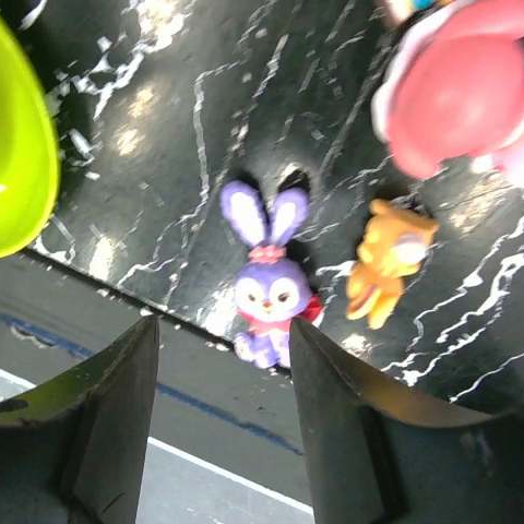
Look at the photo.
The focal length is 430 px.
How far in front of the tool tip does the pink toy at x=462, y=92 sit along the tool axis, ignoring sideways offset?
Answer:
Approx. 42 millimeters.
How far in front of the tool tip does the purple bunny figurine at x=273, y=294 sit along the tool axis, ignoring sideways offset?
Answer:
Approx. 33 millimeters.
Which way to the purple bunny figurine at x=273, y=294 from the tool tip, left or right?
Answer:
Right.
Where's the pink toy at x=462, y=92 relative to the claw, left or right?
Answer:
Right.
